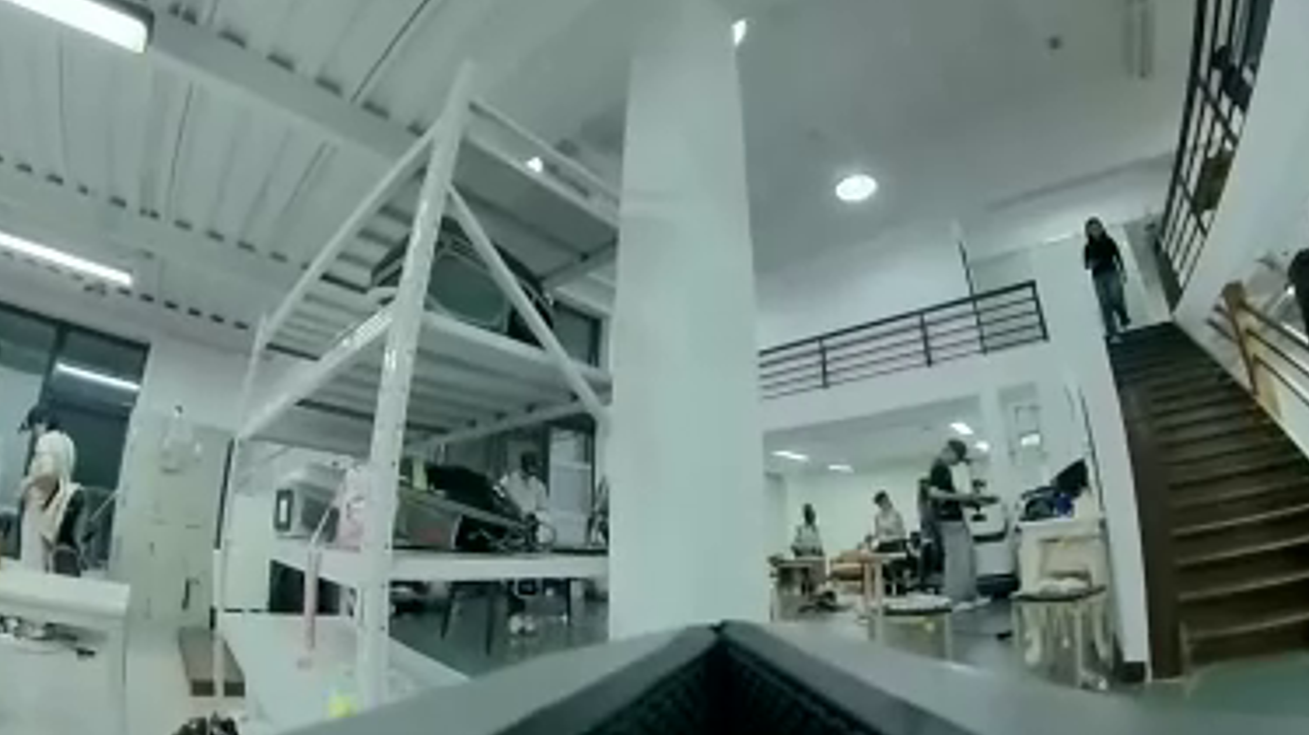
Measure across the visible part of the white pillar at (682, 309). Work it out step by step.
Actual span: about 30.2 cm
Edges: (613, 311), (753, 307)
Span in the image = sqrt((753 - 613)^2 + (311 - 307)^2) = 140 px
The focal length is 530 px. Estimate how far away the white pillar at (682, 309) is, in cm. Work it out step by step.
Distance from the camera = focal length * actual span / span in the image = 530 * 30.2 / 140 = 114.3 cm
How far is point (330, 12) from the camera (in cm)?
170.3
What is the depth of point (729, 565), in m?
0.963
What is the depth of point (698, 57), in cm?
124.0
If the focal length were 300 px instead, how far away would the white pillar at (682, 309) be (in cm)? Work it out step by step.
Distance from the camera = focal length * actual span / span in the image = 300 * 30.2 / 140 = 64.7 cm
